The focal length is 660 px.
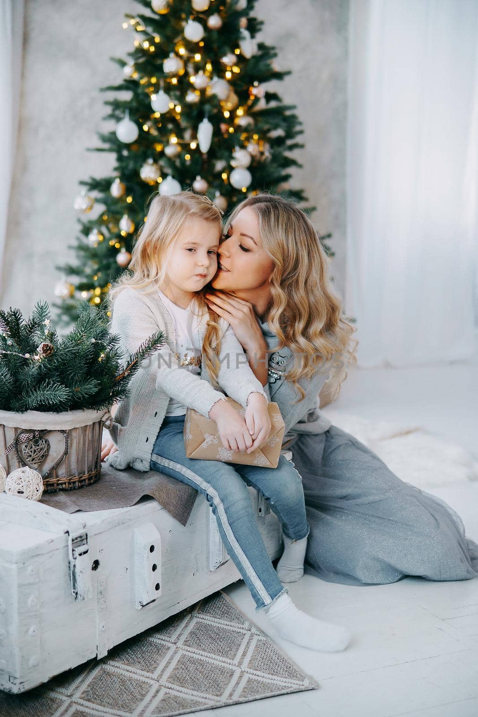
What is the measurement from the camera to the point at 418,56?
4.73 m

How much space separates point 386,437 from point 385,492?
45.9 inches

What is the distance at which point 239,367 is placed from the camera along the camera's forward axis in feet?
5.35

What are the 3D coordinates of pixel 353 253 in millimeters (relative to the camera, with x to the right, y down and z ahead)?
(873, -803, 5012)

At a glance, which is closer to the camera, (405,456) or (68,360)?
(68,360)

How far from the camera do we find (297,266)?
1823 millimetres

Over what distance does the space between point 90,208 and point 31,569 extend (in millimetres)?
2481

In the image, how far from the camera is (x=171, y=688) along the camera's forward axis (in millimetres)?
1216

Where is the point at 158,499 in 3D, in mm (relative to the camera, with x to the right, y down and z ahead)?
(-168, 295, 1370)

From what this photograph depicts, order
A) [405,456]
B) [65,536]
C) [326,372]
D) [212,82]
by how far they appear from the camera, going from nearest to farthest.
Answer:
1. [65,536]
2. [326,372]
3. [405,456]
4. [212,82]

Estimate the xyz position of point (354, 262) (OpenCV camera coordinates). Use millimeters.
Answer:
(881, -732, 5016)

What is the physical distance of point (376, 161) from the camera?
16.1ft

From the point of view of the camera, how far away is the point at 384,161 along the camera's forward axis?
490 cm

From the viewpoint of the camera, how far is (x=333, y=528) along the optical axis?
1.75 m

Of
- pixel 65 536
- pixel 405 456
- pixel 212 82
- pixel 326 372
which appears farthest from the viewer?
pixel 212 82

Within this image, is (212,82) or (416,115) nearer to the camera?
(212,82)

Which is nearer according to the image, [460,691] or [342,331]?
[460,691]

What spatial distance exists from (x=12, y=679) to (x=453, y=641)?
89cm

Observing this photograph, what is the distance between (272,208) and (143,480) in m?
0.81

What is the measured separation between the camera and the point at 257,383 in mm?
1581

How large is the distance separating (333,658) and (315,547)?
1.37 feet

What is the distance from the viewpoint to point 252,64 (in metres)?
3.25

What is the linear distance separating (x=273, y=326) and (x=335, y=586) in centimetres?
69
